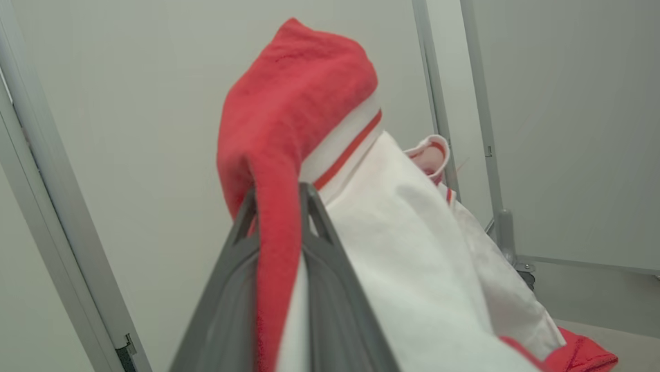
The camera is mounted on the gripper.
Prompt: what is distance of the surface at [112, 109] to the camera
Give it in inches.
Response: roughly 16.3in

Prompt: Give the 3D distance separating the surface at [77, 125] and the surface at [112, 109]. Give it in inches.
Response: roughly 1.9in

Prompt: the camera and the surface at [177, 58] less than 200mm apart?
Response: no

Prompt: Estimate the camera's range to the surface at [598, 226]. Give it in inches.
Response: roughly 31.5in

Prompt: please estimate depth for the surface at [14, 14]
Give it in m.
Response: roughly 0.329m

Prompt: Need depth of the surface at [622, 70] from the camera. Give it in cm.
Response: roughly 67.2cm

